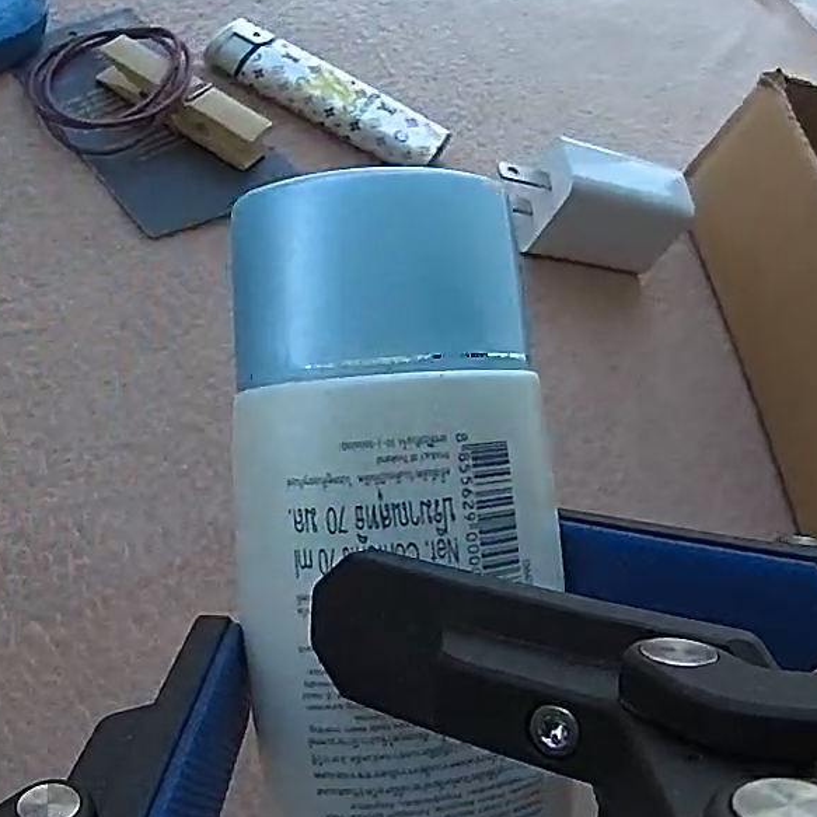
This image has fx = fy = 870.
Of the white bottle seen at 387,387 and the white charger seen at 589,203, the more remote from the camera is the white charger.
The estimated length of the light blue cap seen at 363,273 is 41 millimeters.
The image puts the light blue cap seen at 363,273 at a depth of 114 millimeters.
